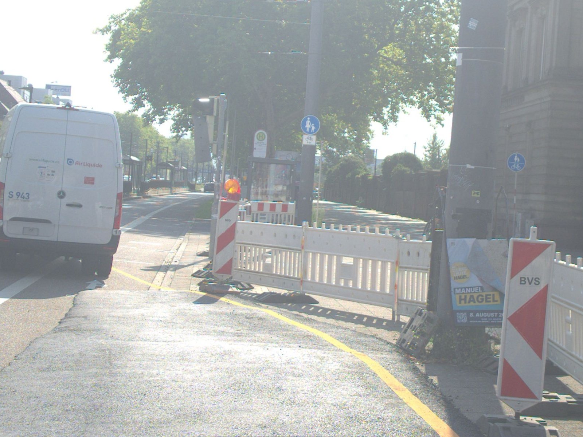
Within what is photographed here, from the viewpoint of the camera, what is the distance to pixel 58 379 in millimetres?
10049

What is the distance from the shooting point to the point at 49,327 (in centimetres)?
1364

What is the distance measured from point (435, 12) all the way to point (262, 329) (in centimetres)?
4473

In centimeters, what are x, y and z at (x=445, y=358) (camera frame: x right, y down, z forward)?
(144, 130, 1168)

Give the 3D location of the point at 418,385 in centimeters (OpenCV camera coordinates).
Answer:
(101, 132, 997)

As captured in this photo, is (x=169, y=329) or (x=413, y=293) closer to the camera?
(x=169, y=329)

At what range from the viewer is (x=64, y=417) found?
834cm

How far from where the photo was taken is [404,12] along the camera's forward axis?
5575cm

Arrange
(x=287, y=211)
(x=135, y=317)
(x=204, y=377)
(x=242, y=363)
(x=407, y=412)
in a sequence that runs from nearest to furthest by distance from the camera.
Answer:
1. (x=407, y=412)
2. (x=204, y=377)
3. (x=242, y=363)
4. (x=135, y=317)
5. (x=287, y=211)

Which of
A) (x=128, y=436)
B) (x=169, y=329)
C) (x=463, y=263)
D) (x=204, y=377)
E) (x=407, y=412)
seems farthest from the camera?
(x=169, y=329)

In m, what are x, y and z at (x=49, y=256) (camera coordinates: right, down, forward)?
(-3.82, 0.60, 19.62)

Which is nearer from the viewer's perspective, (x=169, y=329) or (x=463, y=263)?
(x=463, y=263)

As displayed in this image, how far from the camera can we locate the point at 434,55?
190 ft

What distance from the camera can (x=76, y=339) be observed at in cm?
1261

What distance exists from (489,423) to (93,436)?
9.23 feet

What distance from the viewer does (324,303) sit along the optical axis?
17087mm

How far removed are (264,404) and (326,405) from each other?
43cm

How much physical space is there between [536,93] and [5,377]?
3564 centimetres

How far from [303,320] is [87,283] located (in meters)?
5.45

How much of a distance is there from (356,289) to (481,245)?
4.80 metres

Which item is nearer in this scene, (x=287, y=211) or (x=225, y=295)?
(x=225, y=295)

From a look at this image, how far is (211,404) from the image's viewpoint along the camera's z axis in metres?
8.73

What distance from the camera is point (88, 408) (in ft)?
28.7
